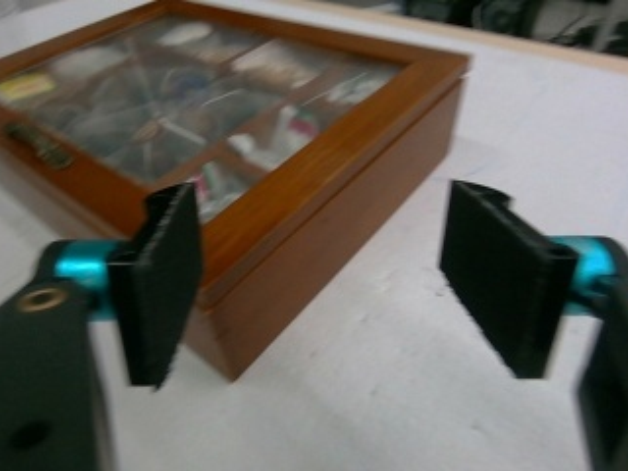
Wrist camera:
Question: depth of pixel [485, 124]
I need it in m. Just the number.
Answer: 0.301

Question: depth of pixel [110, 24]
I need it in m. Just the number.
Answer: 0.302

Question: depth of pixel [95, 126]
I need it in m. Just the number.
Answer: 0.217

